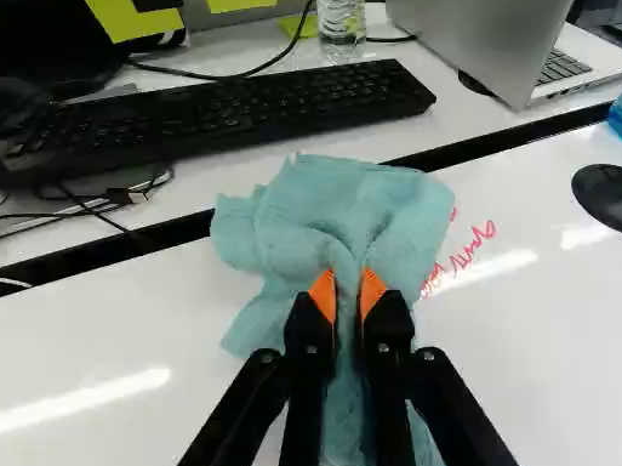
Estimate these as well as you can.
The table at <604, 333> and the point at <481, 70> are 30.9 centimetres apart.
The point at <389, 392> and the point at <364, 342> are 2.6 centimetres apart.
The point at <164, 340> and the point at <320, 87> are 29.1 centimetres apart.
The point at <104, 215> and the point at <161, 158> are 7.2 centimetres apart.
